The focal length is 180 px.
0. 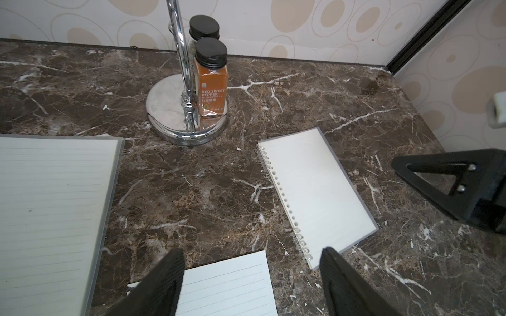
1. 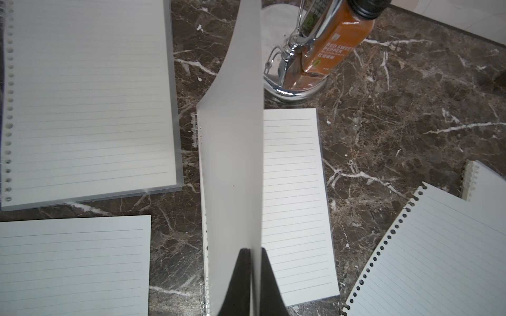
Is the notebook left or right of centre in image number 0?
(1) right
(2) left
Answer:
(1) right
